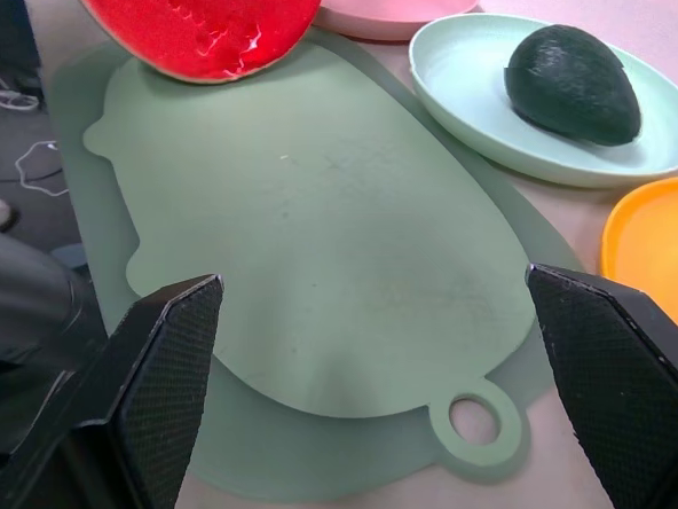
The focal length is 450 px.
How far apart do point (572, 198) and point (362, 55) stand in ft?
0.57

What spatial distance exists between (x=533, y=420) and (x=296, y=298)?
102 millimetres

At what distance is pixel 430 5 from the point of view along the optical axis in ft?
1.25

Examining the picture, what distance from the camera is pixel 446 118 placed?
26.3 centimetres

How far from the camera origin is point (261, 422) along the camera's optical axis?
153 mm

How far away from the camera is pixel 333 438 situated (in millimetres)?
153

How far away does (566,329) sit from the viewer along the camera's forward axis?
3.37 inches

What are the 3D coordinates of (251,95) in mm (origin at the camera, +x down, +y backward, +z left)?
(-98, -279, 54)

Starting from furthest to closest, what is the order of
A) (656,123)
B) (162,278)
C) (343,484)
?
(656,123)
(162,278)
(343,484)

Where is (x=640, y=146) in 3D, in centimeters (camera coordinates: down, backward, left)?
(-6.5, -27.2, -18.1)

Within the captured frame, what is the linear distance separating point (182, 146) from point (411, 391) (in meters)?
0.17

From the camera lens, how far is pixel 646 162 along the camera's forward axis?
261 mm

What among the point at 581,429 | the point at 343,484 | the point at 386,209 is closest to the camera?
the point at 581,429

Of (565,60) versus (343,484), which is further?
(565,60)

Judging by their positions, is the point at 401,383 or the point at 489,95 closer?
the point at 401,383

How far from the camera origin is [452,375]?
0.17 m

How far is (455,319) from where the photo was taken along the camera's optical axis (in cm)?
19.1

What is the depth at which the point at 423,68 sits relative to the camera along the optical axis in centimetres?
31.2

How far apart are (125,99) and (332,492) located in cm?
24.0

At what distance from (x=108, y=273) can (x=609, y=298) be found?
0.18 m

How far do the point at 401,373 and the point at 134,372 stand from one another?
12.5 centimetres

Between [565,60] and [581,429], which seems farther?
[565,60]

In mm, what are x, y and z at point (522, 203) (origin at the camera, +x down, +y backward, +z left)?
(-27, -241, -98)
